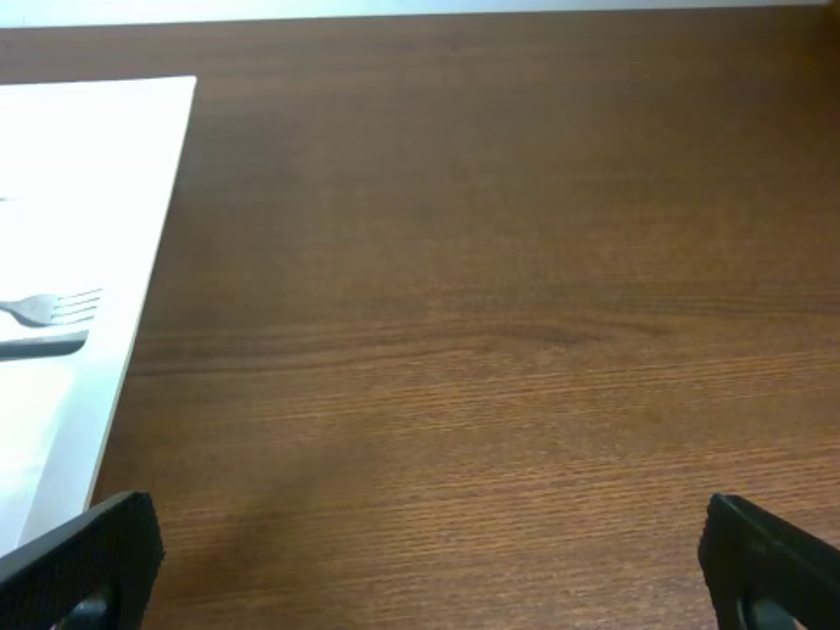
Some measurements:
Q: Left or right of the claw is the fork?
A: left
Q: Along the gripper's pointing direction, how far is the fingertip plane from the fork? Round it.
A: 19 centimeters
